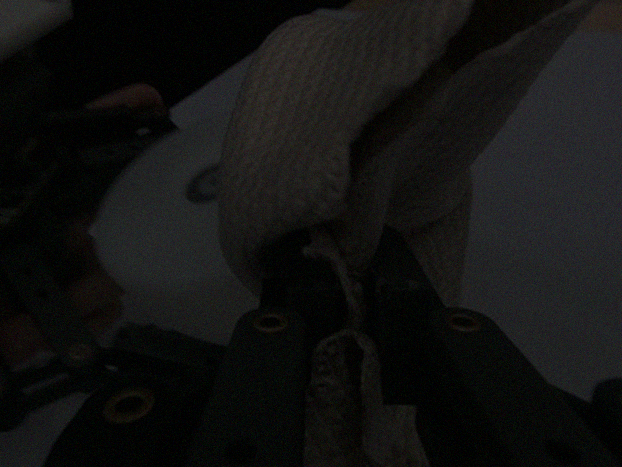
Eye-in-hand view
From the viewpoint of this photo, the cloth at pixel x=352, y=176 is 7.7 cm away.
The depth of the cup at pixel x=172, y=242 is 12.3 cm.
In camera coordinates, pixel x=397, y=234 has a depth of 9.8 cm.
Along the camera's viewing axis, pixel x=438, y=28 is 6.5 cm out.
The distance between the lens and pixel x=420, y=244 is 11.8 cm.
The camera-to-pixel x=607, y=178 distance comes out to 24.2 cm.
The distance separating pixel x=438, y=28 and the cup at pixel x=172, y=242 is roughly 9.0 cm.
